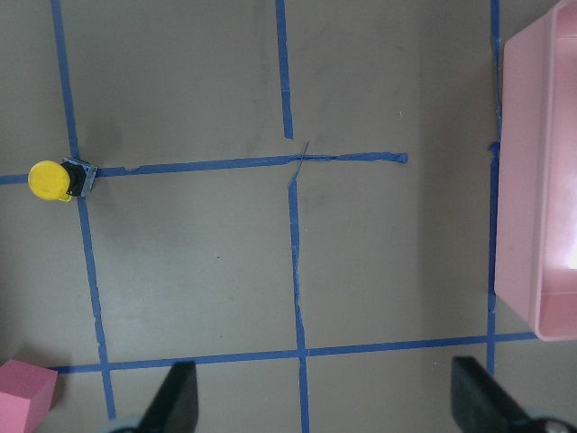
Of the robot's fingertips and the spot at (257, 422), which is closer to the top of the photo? The robot's fingertips are nearer the top of the photo than the spot at (257, 422).
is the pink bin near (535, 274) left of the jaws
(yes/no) No.
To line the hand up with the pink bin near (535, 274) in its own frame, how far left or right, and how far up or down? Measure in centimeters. You'd move 22.4cm right and 2.3cm down.
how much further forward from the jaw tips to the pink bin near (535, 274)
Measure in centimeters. Around 24.6cm forward.
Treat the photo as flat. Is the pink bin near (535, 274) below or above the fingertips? The pink bin near (535, 274) appears above the fingertips in the photo.
